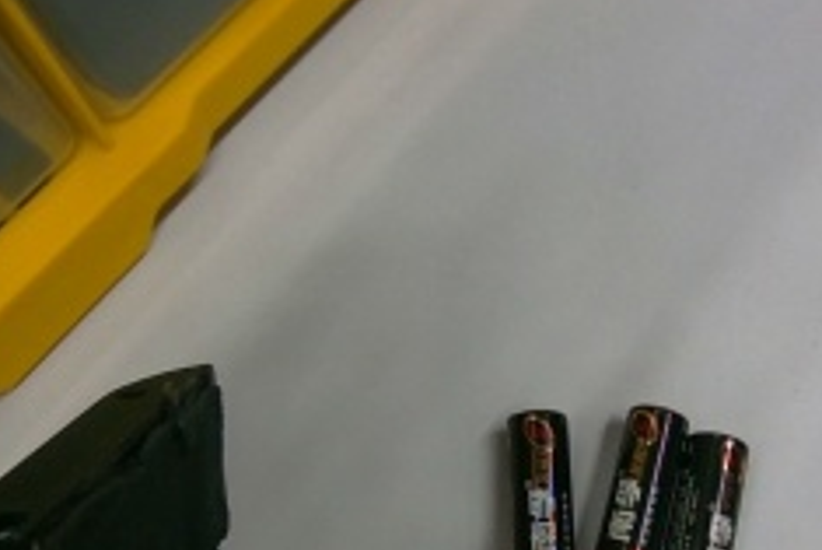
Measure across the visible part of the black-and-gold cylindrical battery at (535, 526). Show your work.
Physical size ≈ 1.2 cm
Edges: (514, 527), (570, 526)
Size in pixels = sqrt((570 - 514)^2 + (527 - 526)^2) = 56 px
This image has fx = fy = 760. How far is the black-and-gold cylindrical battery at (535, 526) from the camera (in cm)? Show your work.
Distance = focal length * physical size / size in pixels = 760 * 1.2 / 56 = 16.3 cm
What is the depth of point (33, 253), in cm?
17.1
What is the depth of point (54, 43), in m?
0.154
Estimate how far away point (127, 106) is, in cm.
17.9
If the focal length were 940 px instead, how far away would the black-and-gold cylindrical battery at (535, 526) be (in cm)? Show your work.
Distance = focal length * physical size / size in pixels = 940 * 1.2 / 56 = 20.1 cm
